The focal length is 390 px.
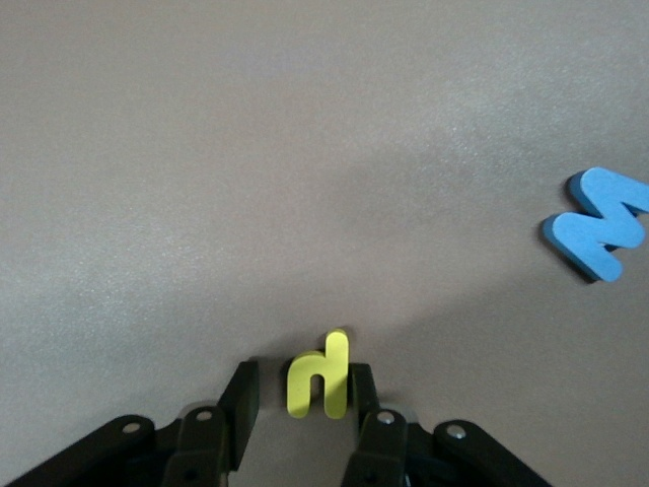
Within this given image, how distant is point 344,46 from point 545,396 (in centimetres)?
15.8

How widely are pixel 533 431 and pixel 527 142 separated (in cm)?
11.4

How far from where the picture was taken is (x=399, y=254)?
6.06 inches

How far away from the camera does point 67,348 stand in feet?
0.52

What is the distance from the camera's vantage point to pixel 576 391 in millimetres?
155

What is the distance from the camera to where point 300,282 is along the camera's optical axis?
0.15 m

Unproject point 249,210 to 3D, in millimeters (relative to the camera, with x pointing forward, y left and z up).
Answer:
(155, 31, 15)

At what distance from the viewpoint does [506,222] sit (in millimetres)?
152

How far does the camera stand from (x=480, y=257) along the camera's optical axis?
6.04 inches

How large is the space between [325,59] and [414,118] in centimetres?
4.1

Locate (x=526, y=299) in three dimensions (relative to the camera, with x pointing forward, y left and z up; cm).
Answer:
(15.4, -7.8, -2.0)

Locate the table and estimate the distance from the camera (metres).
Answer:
(426, 244), 0.154 metres

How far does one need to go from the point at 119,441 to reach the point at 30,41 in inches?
6.10

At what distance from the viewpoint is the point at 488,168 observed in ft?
0.50

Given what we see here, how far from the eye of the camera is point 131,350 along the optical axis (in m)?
0.16
